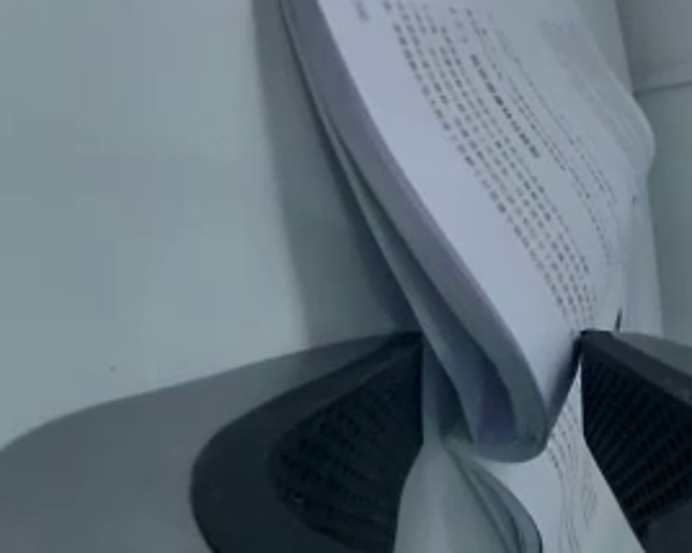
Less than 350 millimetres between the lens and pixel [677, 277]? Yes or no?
no
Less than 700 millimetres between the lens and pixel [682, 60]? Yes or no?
yes
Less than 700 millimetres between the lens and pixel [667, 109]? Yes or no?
yes
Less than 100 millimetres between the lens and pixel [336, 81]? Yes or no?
yes
